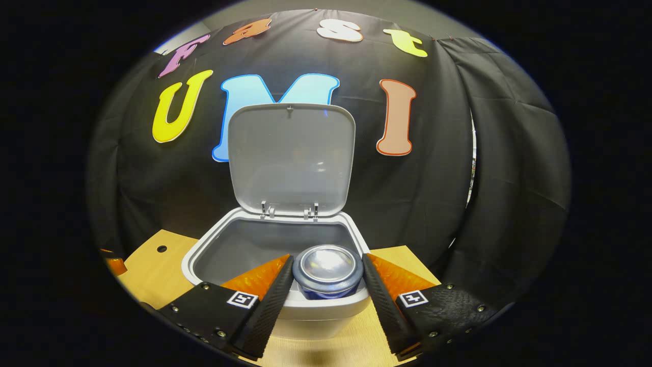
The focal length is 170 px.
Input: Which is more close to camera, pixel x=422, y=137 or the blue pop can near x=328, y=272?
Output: The blue pop can near x=328, y=272 sits closer.
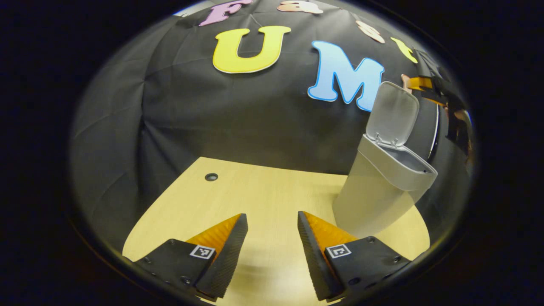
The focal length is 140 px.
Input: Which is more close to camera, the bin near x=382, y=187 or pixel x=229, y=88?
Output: The bin near x=382, y=187 sits closer.
